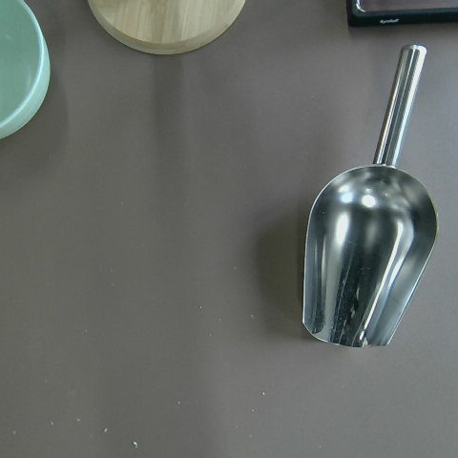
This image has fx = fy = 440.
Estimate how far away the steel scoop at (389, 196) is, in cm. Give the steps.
Physical span ≈ 8.1 cm
Edge pixels: (324, 187), (432, 202)
Span in pixels = √((432 − 324)² + (202 − 187)²) = 109 px
Depth = focal length × physical span ÷ span in pixels = 440 × 8.1 ÷ 109 = 32.7 cm
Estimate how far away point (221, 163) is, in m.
0.38
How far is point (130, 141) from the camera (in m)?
0.39
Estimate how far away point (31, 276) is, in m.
0.38
